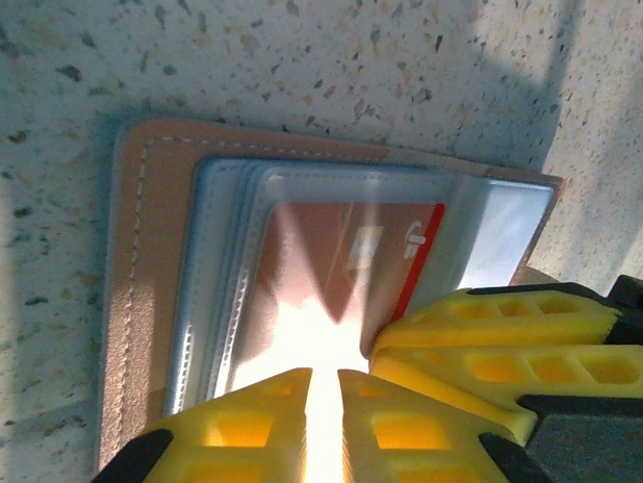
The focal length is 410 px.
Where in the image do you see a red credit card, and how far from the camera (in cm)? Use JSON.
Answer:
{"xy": [340, 252], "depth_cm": 9.0}

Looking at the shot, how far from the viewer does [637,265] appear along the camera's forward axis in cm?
37.1

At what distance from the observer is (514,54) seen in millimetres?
113

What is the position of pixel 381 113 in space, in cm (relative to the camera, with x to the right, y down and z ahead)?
(1.4, -2.9, 9.3)

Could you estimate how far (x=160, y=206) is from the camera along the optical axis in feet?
0.218

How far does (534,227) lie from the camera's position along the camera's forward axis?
0.502 ft

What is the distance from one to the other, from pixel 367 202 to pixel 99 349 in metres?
0.061

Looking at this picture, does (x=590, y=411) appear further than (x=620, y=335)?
No

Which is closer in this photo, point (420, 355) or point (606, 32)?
point (420, 355)

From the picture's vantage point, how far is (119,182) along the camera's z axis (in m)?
0.062

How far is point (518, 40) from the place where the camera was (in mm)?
111

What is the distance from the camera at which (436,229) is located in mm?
109

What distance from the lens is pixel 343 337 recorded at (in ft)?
0.349

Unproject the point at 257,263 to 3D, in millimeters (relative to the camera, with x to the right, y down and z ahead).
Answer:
(-12, 4, 79)

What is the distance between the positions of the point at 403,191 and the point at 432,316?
0.144 ft

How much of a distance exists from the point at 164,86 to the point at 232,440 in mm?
61

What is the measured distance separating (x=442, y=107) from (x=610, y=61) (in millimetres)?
95
